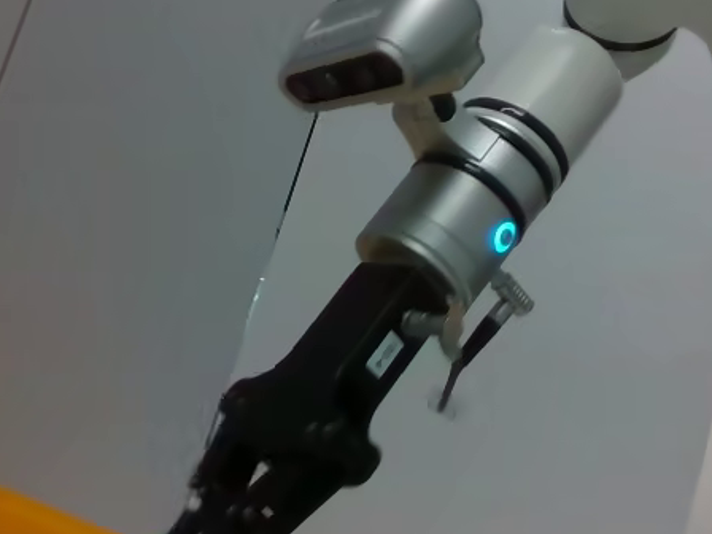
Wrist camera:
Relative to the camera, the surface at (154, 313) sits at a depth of 741 millimeters.
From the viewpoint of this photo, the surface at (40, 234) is 594 millimeters away.
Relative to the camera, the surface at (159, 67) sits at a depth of 670 millimeters.
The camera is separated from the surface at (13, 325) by 590 millimeters.
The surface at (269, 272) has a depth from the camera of 891 millimeters.
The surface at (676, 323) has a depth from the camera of 810 millimeters.
